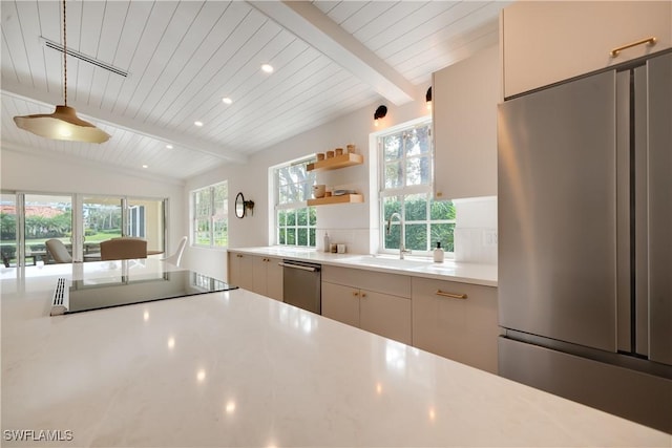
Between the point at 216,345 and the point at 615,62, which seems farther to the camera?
the point at 615,62

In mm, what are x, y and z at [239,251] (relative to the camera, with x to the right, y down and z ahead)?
(-1236, 351, 3803)

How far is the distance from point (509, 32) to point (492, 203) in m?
1.08

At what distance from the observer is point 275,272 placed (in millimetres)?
3102

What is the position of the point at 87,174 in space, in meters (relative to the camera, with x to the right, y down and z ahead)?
(-5.34, -1.06, 6.35)

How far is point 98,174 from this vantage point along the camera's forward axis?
648 centimetres

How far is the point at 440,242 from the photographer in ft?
7.91

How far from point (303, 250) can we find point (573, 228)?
2938 millimetres

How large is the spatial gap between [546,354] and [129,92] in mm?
4251

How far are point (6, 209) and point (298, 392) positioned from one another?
796 centimetres

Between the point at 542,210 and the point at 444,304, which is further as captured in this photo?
the point at 444,304

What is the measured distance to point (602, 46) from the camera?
1.18 m

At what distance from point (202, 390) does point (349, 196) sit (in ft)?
8.50

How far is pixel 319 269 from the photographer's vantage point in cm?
255

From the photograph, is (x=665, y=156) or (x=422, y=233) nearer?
(x=665, y=156)

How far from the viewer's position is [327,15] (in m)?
1.90

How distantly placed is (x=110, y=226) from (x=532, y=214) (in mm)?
8123

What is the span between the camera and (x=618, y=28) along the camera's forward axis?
1.15 meters

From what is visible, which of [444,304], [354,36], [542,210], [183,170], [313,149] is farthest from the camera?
[183,170]

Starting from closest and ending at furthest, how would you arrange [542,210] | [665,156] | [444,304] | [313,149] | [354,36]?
[665,156] → [542,210] → [444,304] → [354,36] → [313,149]

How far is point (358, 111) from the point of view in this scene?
10.4 feet

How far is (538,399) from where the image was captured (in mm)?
460

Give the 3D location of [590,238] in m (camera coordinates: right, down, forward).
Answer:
(1.00, 0.06, 1.16)
